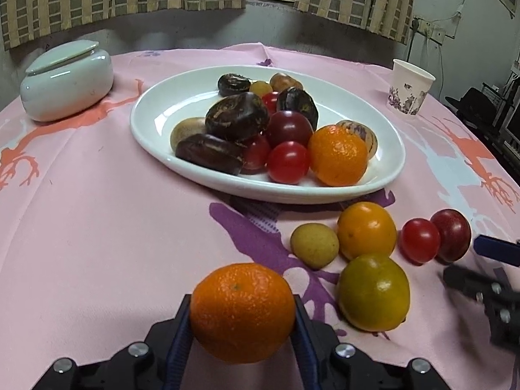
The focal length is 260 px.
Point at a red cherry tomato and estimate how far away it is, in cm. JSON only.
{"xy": [289, 160], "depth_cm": 16.8}
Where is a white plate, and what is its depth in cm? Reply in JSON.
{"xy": [187, 94], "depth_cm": 26.0}
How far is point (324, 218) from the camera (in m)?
0.17
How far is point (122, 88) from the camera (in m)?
0.30
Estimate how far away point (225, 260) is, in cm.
14.9
